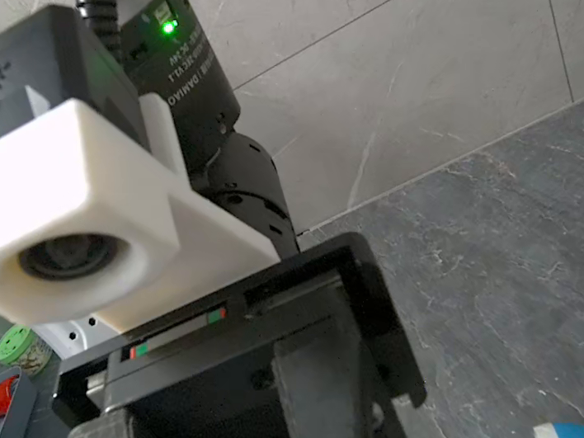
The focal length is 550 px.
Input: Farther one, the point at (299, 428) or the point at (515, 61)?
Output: point at (515, 61)
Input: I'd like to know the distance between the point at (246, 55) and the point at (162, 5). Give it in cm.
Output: 48.4
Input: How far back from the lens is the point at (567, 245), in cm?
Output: 51.1
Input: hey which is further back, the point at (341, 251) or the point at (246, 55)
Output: point at (246, 55)
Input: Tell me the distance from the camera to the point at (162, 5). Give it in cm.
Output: 18.6
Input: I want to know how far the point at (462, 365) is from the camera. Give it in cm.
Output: 47.5
